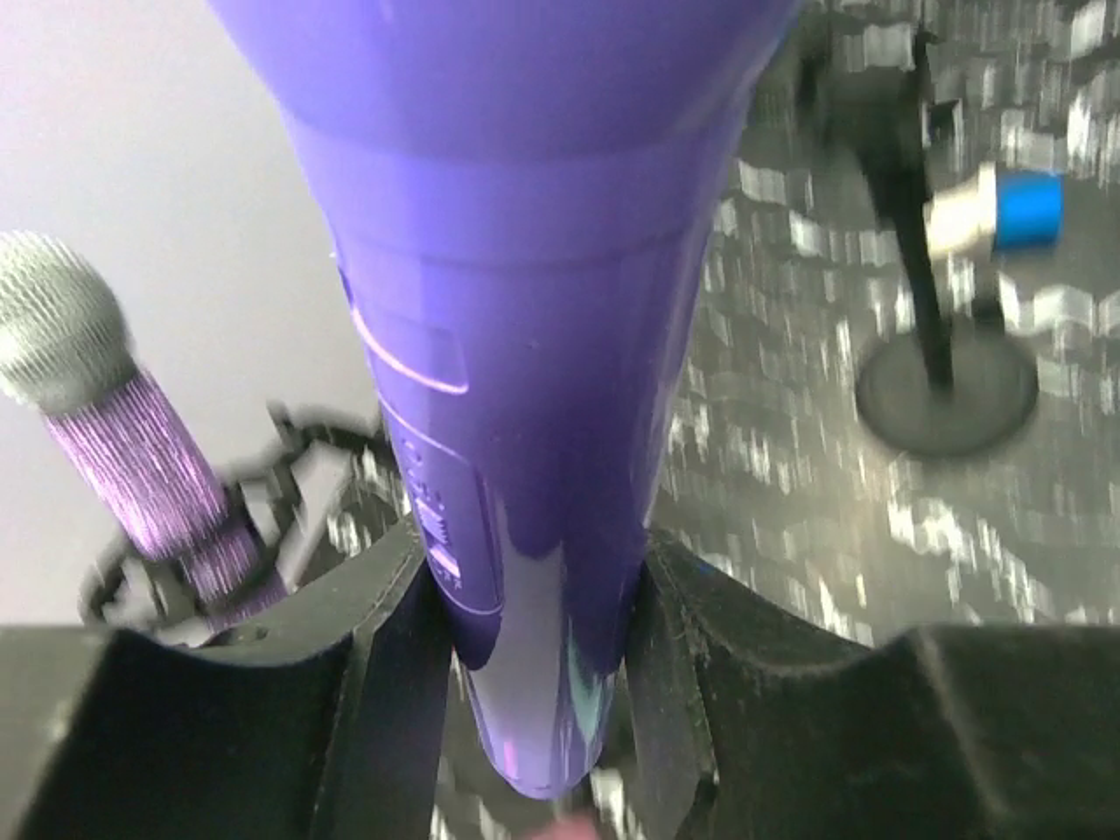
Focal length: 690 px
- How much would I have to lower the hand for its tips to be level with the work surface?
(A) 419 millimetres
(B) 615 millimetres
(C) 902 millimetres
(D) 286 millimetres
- (A)
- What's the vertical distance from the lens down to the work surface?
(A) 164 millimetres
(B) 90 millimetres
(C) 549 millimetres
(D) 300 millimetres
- (C)
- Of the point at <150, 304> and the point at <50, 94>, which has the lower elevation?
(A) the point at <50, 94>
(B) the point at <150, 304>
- (B)
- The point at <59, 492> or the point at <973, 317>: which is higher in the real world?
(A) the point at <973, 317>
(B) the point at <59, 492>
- (B)
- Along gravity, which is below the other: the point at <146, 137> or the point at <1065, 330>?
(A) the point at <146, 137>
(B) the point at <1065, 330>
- (B)
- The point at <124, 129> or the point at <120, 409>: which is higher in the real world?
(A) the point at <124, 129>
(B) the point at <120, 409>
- (B)
